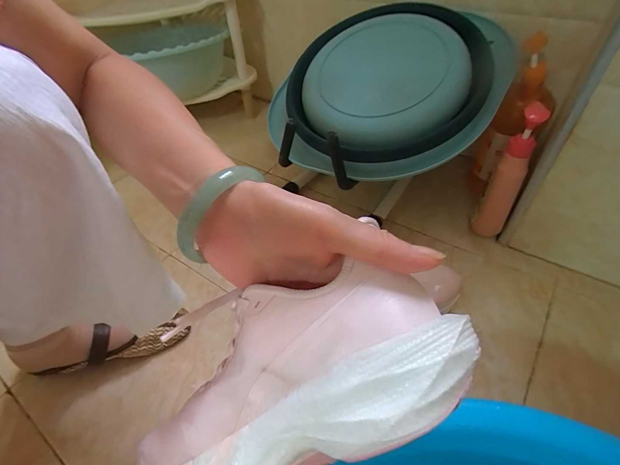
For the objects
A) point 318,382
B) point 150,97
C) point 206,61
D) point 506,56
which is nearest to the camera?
point 318,382

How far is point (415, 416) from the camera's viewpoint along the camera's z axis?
5.61 inches

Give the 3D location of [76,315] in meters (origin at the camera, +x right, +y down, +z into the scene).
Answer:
(-0.268, 0.095, 0.375)

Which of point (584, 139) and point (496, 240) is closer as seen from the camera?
point (584, 139)

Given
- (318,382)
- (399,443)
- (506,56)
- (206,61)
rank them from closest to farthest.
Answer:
(399,443) < (318,382) < (506,56) < (206,61)

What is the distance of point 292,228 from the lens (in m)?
0.173

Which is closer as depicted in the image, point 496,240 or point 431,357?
point 431,357

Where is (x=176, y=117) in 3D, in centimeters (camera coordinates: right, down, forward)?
(-9.8, -8.5, 24.4)

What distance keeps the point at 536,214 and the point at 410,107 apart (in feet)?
0.873

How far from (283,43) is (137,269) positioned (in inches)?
31.64

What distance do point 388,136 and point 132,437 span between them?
55.4cm

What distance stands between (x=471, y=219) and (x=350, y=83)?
32.9 cm

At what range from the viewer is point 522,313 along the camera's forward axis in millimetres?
515

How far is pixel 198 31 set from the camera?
96.8 cm

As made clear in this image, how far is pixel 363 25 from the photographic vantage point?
637 mm

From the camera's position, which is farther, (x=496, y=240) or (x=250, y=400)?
(x=496, y=240)

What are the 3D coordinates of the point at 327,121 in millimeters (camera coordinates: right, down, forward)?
(29, -185, 563)

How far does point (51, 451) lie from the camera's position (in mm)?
415

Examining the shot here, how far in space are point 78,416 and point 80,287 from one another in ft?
0.792

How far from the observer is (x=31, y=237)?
224 millimetres

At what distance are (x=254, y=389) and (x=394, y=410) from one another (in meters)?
0.075

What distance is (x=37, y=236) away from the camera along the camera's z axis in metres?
0.227

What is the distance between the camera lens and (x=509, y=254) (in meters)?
0.600
